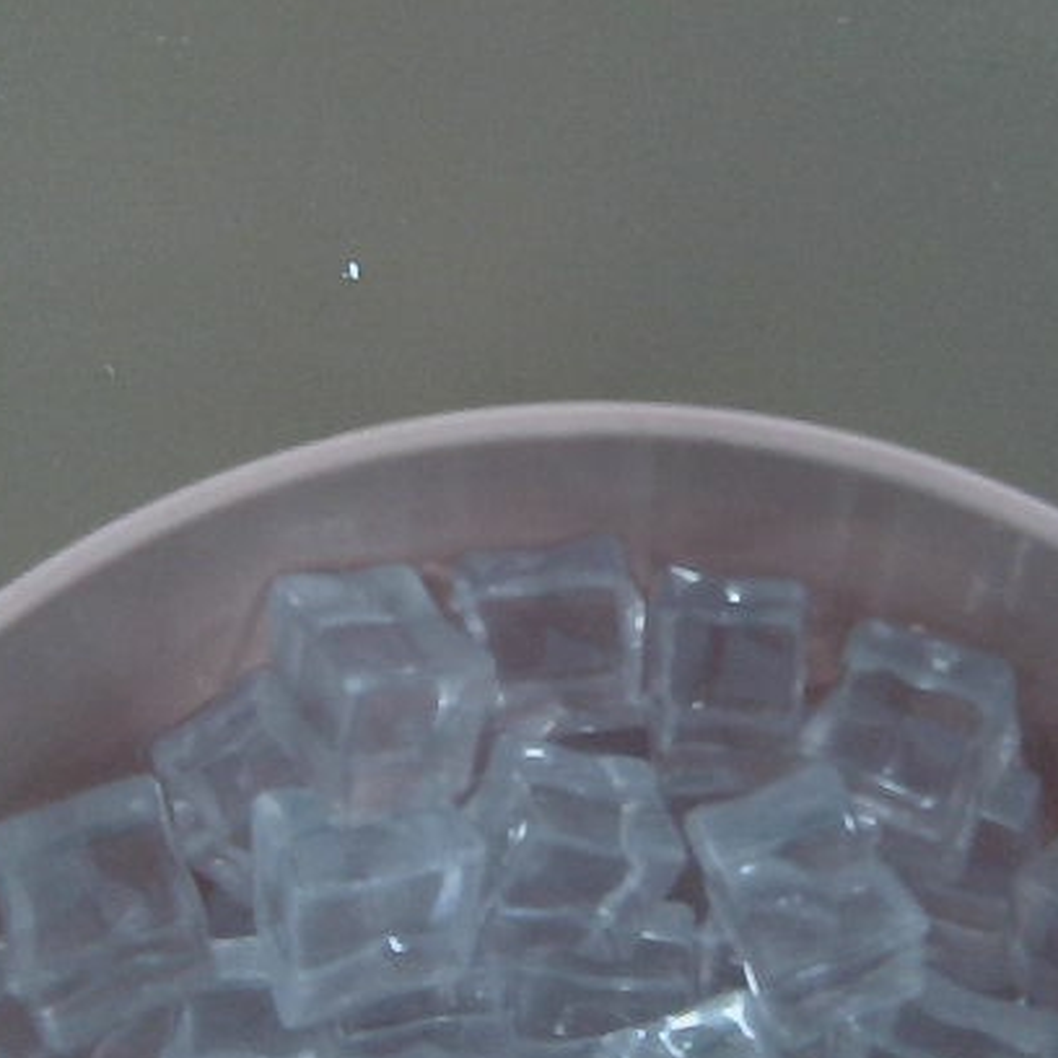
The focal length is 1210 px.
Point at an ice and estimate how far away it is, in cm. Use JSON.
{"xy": [94, 890], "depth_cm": 14.8}
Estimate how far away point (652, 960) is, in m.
0.148
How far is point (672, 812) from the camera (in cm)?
15.4
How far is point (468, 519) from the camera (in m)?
0.142
